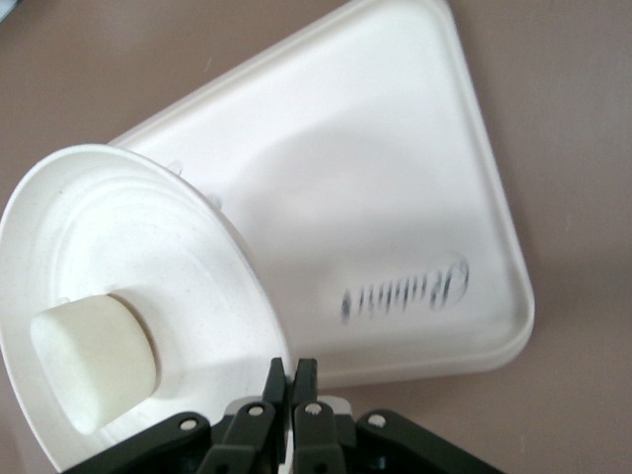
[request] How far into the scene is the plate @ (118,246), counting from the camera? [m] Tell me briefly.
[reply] Around 0.205 m.
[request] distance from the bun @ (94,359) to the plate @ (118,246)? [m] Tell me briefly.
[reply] Around 0.058 m, point to point.
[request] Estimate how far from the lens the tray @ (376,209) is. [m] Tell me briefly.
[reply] Approximately 0.245 m.
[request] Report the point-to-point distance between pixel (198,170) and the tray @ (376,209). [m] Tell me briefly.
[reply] My estimate is 0.147 m.
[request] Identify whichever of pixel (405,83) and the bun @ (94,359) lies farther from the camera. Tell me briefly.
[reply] Probably pixel (405,83).
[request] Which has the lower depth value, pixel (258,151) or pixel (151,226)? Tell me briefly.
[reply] That's pixel (151,226).
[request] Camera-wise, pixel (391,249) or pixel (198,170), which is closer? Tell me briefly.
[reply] Pixel (391,249) is nearer.
